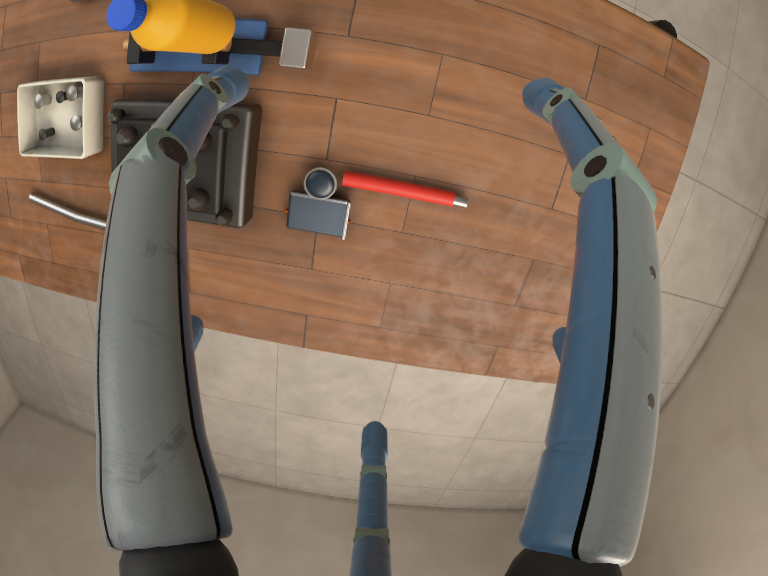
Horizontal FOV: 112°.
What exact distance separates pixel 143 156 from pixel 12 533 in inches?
120.96

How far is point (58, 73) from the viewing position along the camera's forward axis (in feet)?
1.456

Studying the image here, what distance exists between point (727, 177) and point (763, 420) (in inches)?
46.46

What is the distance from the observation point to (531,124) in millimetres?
506

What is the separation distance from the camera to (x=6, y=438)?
6.084 ft

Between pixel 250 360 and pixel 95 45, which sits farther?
pixel 250 360

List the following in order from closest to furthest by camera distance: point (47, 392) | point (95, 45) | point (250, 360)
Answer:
1. point (95, 45)
2. point (250, 360)
3. point (47, 392)

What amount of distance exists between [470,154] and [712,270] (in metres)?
1.826

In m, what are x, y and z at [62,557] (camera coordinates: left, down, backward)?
(1.925, 1.614, -1.397)

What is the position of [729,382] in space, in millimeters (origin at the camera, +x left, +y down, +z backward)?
(-1838, 503, -1488)

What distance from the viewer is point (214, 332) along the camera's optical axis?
1.722m

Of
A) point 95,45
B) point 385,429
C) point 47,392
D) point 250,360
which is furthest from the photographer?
point 47,392

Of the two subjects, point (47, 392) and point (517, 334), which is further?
point (47, 392)

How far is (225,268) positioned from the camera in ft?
2.064

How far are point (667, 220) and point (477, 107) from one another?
1432 millimetres

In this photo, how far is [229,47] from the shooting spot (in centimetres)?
40.4

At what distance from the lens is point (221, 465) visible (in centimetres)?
227.1

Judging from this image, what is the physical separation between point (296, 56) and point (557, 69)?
356mm

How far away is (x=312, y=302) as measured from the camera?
0.659 meters

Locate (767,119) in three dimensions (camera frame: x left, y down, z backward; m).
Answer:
(-1.816, -0.798, -1.107)

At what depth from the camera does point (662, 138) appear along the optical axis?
1.632ft

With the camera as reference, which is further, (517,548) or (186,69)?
(517,548)

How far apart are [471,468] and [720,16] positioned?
271.8cm
